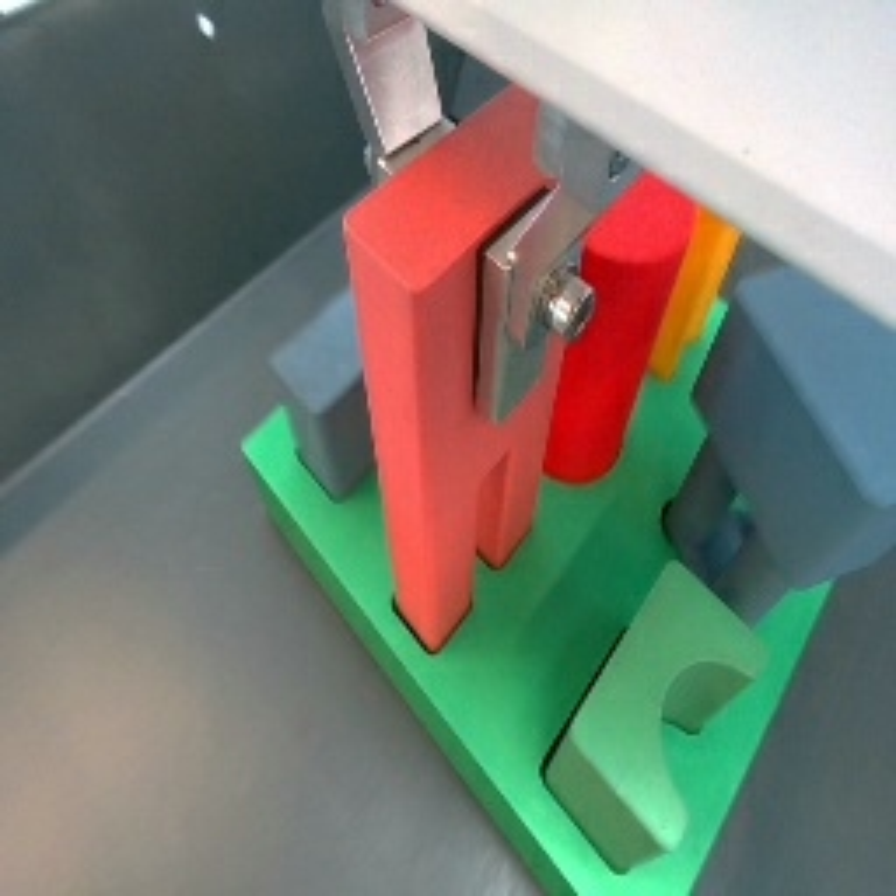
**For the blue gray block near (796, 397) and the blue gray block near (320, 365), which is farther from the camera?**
The blue gray block near (320, 365)

